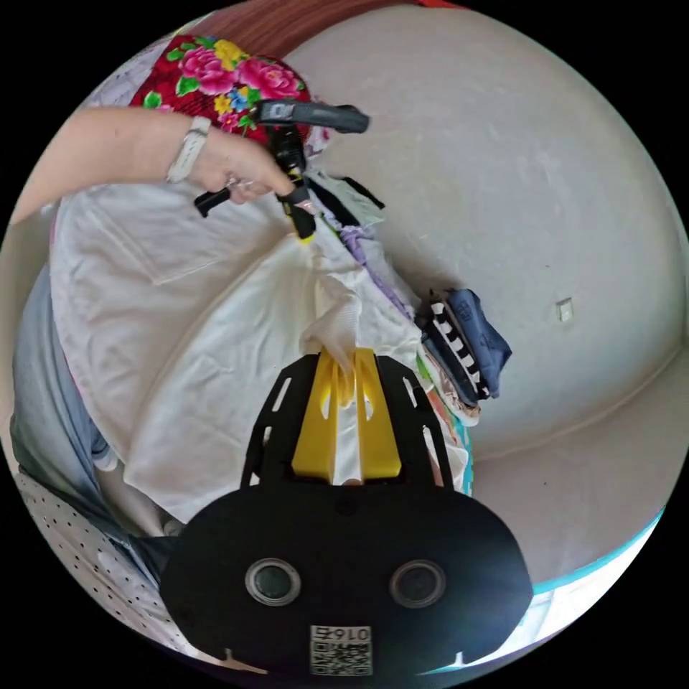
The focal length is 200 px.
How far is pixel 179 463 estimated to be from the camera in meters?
0.129

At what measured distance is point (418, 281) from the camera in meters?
0.921

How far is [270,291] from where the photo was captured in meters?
0.269

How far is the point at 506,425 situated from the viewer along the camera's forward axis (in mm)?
1137

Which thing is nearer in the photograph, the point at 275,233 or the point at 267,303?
the point at 267,303

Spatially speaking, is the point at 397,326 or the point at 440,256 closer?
the point at 397,326

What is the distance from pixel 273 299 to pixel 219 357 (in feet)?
0.390

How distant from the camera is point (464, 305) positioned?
60.3 cm

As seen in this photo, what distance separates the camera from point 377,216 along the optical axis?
2.412ft

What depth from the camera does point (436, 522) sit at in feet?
0.127

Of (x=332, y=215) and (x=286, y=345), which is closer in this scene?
(x=286, y=345)

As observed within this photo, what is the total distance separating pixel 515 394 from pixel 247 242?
1.505 metres

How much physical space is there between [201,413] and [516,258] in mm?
1156

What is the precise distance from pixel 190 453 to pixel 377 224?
1.027 meters

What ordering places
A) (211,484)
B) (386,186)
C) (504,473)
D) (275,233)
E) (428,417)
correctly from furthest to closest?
(504,473), (386,186), (275,233), (211,484), (428,417)

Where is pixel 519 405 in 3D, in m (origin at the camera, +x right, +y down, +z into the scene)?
(1.156, 0.363, 1.017)

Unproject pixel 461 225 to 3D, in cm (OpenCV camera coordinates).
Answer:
(51.1, -55.6, 70.6)

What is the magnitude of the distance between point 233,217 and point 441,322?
0.646 meters

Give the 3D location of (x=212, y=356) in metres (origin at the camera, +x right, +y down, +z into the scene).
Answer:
(-0.135, 0.006, 0.178)

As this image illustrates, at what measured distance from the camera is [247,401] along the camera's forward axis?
0.633ft

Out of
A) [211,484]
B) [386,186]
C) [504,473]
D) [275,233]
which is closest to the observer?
[211,484]

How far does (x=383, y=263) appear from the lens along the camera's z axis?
72.2 cm

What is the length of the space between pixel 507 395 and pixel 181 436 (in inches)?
58.42
